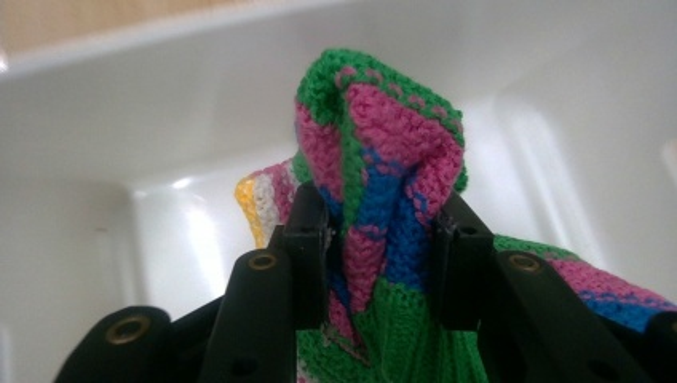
Q: Determine the distance from the spot at pixel [459, 244] to the crocheted cloth at [376, 120]. (in centimeters)
A: About 3.2 cm
Q: Compare the depth of the crocheted cloth at [376, 120] and the spot at pixel [238, 69]. Which is farther?
A: The spot at pixel [238, 69]
Q: What's the depth to the spot at pixel [40, 305] (centimeters)?
A: About 13.7 cm
Q: Give me the range from the camera to the spot at pixel [283, 39]. (in centimeters)
A: About 12.0 cm
